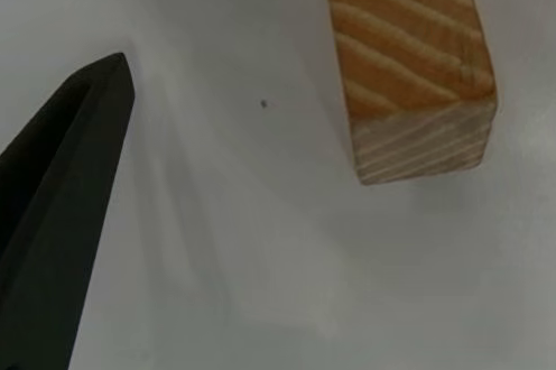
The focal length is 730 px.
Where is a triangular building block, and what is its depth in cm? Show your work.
Position in the image: (411, 53)
Opposite edges: (339, 67), (487, 42)
Size in pixels = √((487 − 339)² + (67 − 42)²) = 150 px
Real size ≈ 2.5 cm
Depth = focal length × real size ÷ size in pixels = 730 × 2.5 ÷ 150 = 12.2 cm
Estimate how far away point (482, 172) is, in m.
0.149
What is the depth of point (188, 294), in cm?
15.3
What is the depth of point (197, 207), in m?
0.146
